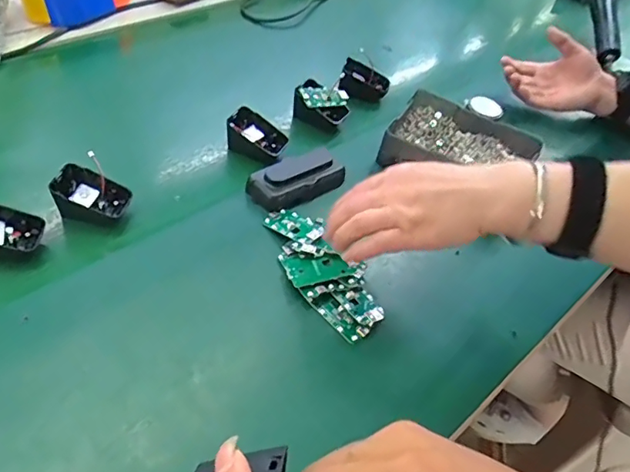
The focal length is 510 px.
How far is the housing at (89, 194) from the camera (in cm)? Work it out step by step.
Edges: (51, 180), (122, 216)
Actual size ≈ 7.7 cm
Apparent size = √((122 - 51)² + (216 - 180)²) = 80 px
Distance from the camera = focal length × actual size / apparent size = 510 × 7.7 / 80 = 49.1 cm
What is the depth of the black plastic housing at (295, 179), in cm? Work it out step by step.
Edges: (249, 196), (341, 164)
Actual size ≈ 10.1 cm
Apparent size = √((341 - 249)² + (196 - 164)²) = 97 px
Distance from the camera = focal length × actual size / apparent size = 510 × 10.1 / 97 = 53.1 cm
